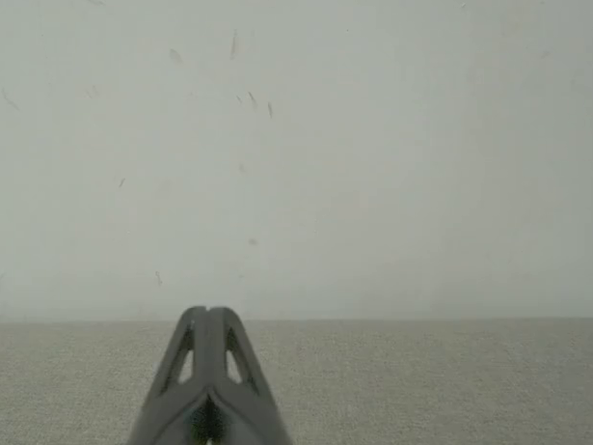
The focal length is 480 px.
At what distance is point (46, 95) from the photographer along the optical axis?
507 millimetres

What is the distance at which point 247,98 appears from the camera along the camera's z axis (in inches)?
20.48

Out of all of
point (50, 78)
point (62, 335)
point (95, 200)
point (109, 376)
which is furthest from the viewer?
point (95, 200)

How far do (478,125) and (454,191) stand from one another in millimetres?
73

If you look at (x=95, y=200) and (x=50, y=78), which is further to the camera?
(x=95, y=200)

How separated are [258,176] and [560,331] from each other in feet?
1.086

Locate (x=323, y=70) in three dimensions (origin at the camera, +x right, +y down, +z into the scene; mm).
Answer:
(25, -155, 514)

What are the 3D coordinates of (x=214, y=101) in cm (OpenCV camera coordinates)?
(-9.0, -13.0, 52.0)

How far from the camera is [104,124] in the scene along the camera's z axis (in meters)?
0.522

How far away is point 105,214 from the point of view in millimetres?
563

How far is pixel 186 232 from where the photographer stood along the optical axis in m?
0.575

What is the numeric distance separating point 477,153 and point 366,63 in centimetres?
15.5

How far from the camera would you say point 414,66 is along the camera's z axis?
0.516 metres

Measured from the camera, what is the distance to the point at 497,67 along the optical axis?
0.519 m

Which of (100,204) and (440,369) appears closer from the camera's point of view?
(440,369)

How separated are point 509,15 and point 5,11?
0.509 m

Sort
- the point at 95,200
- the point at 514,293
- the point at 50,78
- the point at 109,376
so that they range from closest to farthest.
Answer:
the point at 109,376, the point at 50,78, the point at 95,200, the point at 514,293

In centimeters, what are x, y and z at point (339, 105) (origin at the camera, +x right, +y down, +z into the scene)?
(4.3, -12.2, 52.8)

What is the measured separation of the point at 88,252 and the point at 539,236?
539mm

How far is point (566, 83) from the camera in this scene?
1.730ft

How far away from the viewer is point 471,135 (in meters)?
0.544

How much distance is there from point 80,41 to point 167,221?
0.220 metres

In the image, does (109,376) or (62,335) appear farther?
(62,335)
